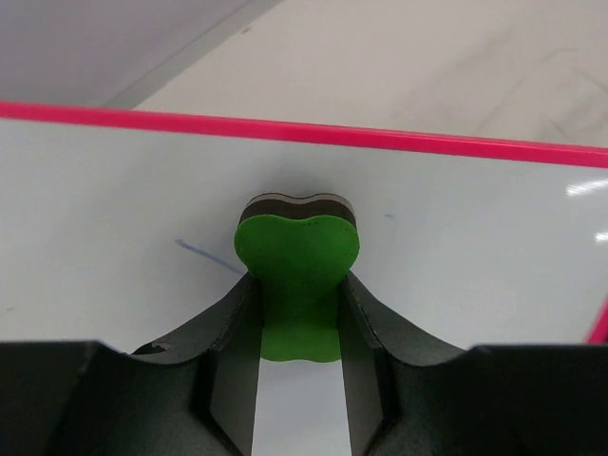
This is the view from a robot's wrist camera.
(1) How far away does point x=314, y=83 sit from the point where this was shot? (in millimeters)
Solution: around 315 millimeters
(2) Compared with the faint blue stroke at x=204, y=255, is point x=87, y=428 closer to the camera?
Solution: yes
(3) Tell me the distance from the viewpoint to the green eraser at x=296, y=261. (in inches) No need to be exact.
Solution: around 5 inches
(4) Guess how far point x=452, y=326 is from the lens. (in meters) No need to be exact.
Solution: around 0.16 meters
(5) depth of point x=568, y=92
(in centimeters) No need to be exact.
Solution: around 30 centimeters
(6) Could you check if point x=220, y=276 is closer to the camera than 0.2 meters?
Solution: yes
